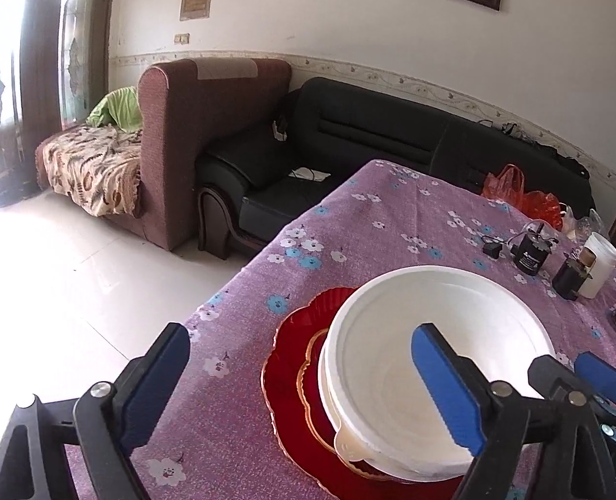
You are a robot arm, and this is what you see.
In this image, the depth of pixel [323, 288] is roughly 32 centimetres.
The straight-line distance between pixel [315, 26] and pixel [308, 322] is 189 centimetres.
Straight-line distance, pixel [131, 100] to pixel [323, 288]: 230 centimetres.
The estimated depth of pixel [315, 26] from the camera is 147 centimetres.
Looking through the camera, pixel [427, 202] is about 57 centimetres away.
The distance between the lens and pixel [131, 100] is 178 centimetres.
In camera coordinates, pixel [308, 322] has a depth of 24 centimetres.
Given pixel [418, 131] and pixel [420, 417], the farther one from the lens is pixel [418, 131].
